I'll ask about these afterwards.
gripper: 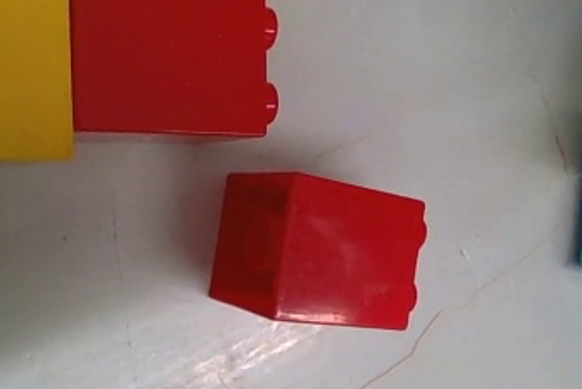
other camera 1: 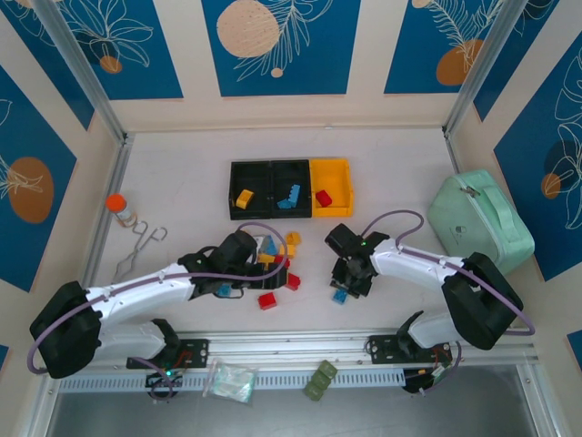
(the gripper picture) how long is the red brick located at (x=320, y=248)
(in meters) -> 0.049 metres
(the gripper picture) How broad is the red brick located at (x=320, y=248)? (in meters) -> 0.031 metres
